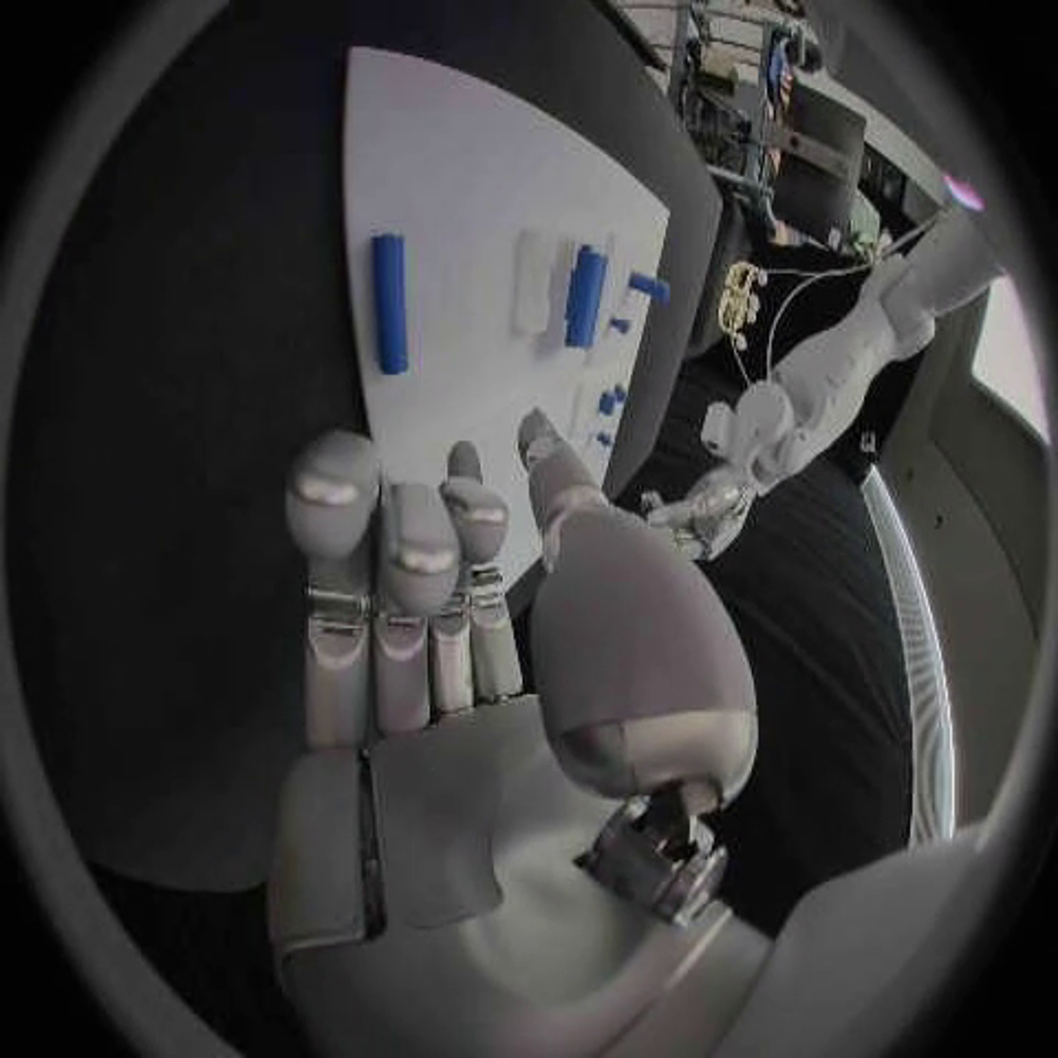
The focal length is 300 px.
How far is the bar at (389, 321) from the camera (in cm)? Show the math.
Real size ≈ 5.0 cm
Edge pixels: (387, 234), (391, 373)
Size in pixels = √((391 - 387)² + (373 - 234)²) = 139 px
Distance from the camera = focal length · real size / size in pixels = 300 · 5.0 / 139 = 10.8 cm
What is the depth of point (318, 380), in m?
0.113
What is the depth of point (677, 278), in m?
0.391
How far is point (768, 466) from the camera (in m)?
0.310
